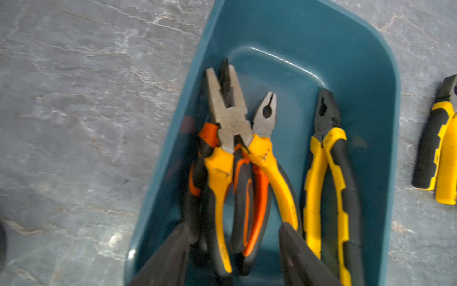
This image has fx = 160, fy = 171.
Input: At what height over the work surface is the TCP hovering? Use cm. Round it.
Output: 7cm.
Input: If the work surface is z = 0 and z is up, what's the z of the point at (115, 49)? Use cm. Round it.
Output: 0cm.
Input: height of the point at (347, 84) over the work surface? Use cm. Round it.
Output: 3cm.
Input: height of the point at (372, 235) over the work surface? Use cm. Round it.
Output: 6cm.
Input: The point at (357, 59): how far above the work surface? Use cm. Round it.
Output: 5cm.
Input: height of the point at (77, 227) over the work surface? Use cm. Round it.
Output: 0cm.
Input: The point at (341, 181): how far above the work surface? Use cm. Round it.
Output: 5cm.
